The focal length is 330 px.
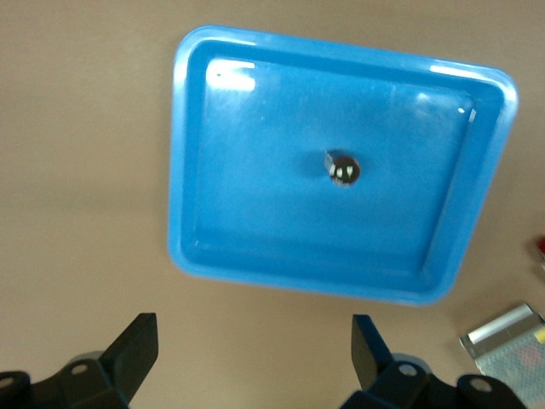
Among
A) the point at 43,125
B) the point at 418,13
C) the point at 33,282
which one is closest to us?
the point at 418,13

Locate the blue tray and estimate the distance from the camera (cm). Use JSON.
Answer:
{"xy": [255, 213], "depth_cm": 38.9}

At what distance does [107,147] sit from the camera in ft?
1.200

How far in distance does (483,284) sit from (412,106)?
0.814 feet

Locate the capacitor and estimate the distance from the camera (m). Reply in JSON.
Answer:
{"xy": [344, 169], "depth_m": 0.317}

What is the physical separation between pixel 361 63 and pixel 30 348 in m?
0.558

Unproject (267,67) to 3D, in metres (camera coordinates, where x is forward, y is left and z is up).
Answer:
(0.335, 0.008, 0.143)

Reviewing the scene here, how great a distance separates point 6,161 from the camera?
37.2 centimetres

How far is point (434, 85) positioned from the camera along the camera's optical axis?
1.095 feet

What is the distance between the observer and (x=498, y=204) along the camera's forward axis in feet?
1.257

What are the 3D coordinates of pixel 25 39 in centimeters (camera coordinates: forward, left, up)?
(33.1, 25.1, 17.0)

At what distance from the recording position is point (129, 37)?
329 mm

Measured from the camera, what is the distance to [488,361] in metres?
0.410

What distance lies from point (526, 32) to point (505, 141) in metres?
0.108

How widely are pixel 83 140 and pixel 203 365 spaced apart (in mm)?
336

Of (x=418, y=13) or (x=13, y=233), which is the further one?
(x=13, y=233)

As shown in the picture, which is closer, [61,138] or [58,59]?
[58,59]

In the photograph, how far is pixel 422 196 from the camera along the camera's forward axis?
1.242ft

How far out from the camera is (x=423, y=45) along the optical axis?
12.96 inches
